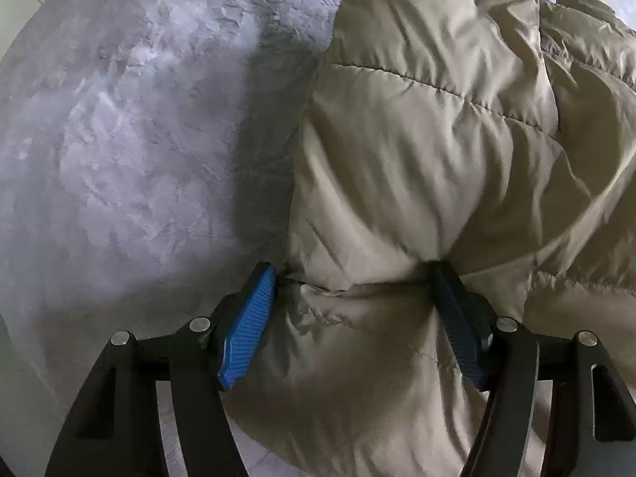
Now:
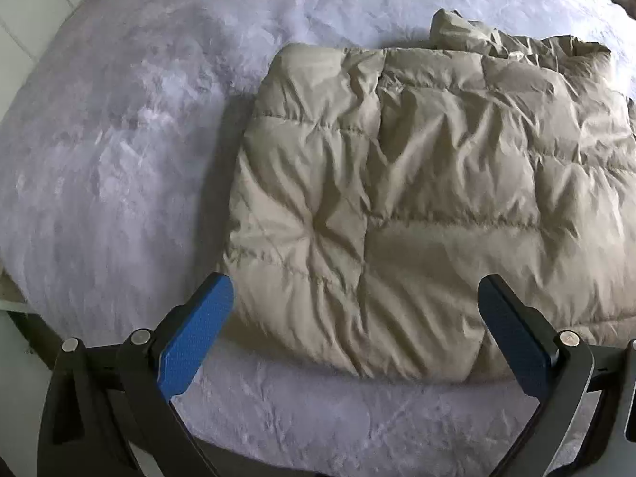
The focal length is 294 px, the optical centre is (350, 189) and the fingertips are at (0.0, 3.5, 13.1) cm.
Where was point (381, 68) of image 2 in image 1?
[537, 22]
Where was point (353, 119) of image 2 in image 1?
[526, 101]
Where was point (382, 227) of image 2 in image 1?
[555, 291]
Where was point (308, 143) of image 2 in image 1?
[456, 137]
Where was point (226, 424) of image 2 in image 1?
out of view
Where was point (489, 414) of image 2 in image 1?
out of view
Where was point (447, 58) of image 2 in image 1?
[618, 35]
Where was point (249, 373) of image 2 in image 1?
out of view
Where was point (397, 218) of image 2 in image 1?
[576, 277]
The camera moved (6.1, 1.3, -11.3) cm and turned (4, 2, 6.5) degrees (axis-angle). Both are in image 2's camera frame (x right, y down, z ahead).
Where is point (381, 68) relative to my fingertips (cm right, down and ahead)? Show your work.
In image 1: (537, 22)
Lens distortion: too large to triangulate
Estimated depth: about 23.9 cm
Right of the camera: about 2.6 cm
Down from the camera: about -10.5 cm
From the fingertips = (right, down, depth) - fingertips = (2.6, -10.5, 23.9) - (0.0, 3.5, 13.1) = (2.6, -14.0, 10.8) cm
Between the fingers? no
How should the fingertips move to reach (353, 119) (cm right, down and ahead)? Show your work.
In image 1: (526, 101)
Lens distortion: too large to triangulate
Estimated depth: about 21.9 cm
Right of the camera = (x - centre x) * depth / focal length = (353 - 350) * 21.9 / 294 = 0.2 cm
Down from the camera = (y - centre y) * depth / focal length = (119 - 189) * 21.9 / 294 = -5.2 cm
From the fingertips = (right, down, depth) - fingertips = (0.2, -5.2, 21.9) - (0.0, 3.5, 13.1) = (0.2, -8.7, 8.8) cm
Between the fingers? no
